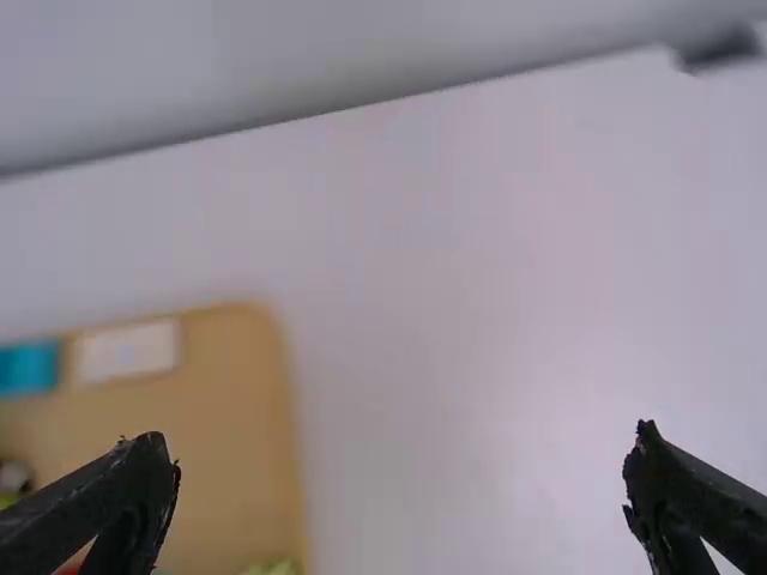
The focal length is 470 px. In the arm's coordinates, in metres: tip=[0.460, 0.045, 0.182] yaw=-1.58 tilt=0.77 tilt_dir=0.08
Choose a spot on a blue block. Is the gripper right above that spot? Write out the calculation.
Blue block: pixel (24, 368)
Where the gripper would land: (427, 446)
Offset right in the image ≈ -0.254 m
Offset up in the image ≈ 0.049 m
Image right, in the arm's axes = (cos(yaw), sin(yaw)) = (cos(-1.58), sin(-1.58)) = (-0.009, -1.000)
Image up, in the arm's axes = (-sin(yaw), cos(yaw)) = (1.000, -0.009)
Move = offset right × image right + offset up × image up = -0.254 × (-0.009, -1.000) + 0.049 × (1.000, -0.009) = (0.051, 0.254) m
Goal = tip + move = (0.460, 0.045) + (0.051, 0.254) = (0.511, 0.299) m
Length of the move = √(0.051² + 0.254²) = 0.259 m
Lined up (within 0.02 m)? 0.259 ≥ 0.02, so no
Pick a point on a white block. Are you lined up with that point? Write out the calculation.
White block: pixel (124, 350)
Where the gripper would land: (427, 446)
Offset right in the image ≈ -0.197 m
Offset up in the image ≈ 0.061 m
Image right, in the arm's axes = (cos(yaw), sin(yaw)) = (cos(-1.58), sin(-1.58)) = (-0.009, -1.000)
Image up, in the arm's axes = (-sin(yaw), cos(yaw)) = (1.000, -0.009)
Move = offset right × image right + offset up × image up = -0.197 × (-0.009, -1.000) + 0.061 × (1.000, -0.009) = (0.063, 0.196) m
Goal = tip + move = (0.460, 0.045) + (0.063, 0.196) = (0.523, 0.241) m
Length of the move = √(0.063² + 0.196²) = 0.206 m
Lined up (within 0.02 m)? 0.206 ≥ 0.02, so no
